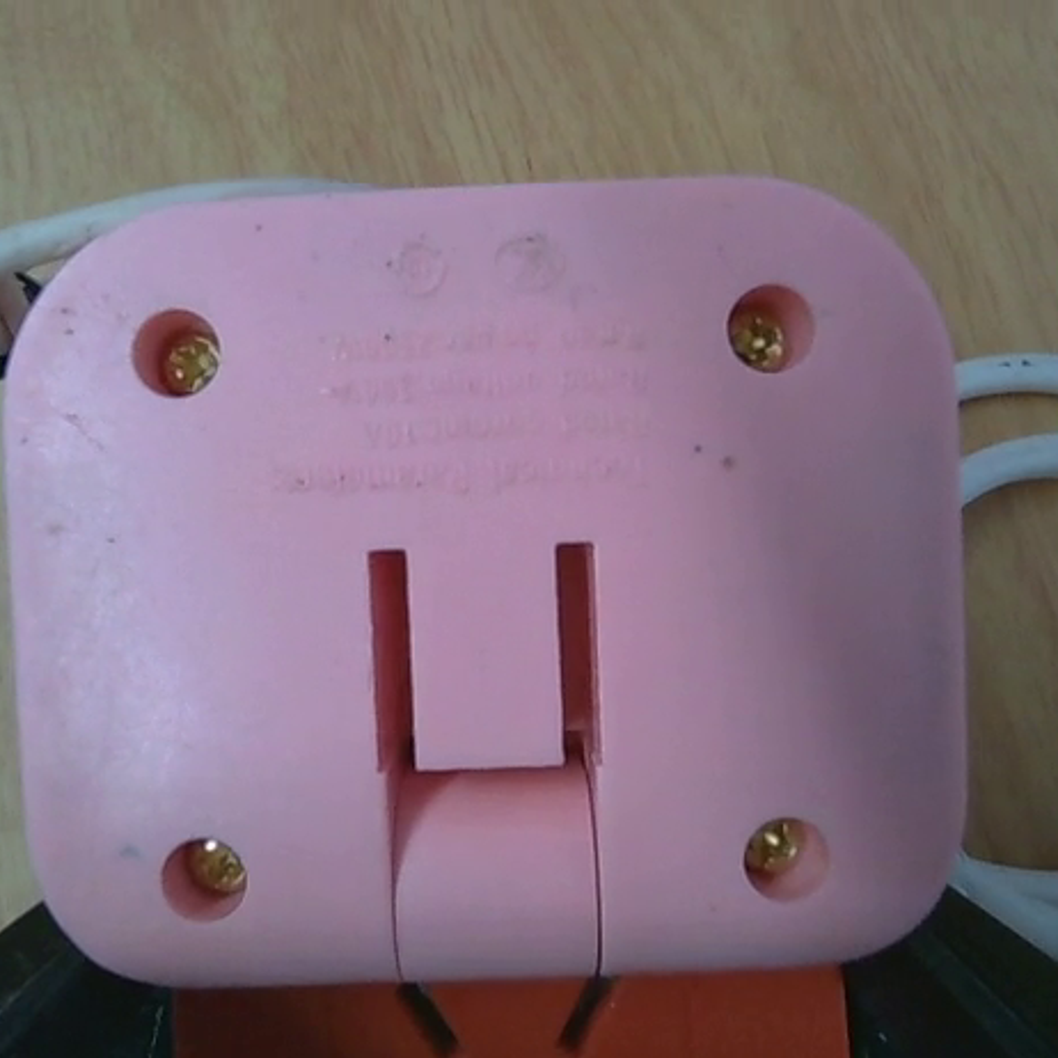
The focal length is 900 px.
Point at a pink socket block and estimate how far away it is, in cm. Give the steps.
Position in the image: (498, 596)
Opposite edges: (14, 600), (961, 564)
Apparent size = sqrt((961 - 14)**2 + (600 - 564)**2) = 948 px
Real size ~ 6.5 cm
Depth = focal length * real size / apparent size = 900 * 6.5 / 948 = 6.2 cm
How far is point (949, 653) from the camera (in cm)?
6.0
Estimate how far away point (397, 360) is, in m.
0.06
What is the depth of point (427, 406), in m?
0.06
